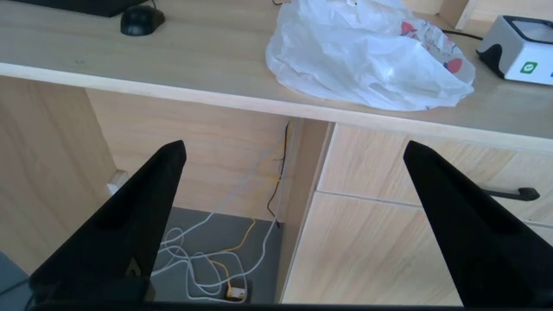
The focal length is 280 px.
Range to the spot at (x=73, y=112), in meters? Around 0.889 m.
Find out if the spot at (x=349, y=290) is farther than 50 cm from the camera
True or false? True.
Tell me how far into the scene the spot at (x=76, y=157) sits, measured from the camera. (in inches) Its depth is about 36.8 in.
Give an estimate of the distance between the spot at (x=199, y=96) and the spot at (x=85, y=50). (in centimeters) 19.4 cm
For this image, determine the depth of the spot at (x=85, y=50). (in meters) Maybe 0.386 m.
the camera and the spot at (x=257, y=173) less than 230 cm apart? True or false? True.
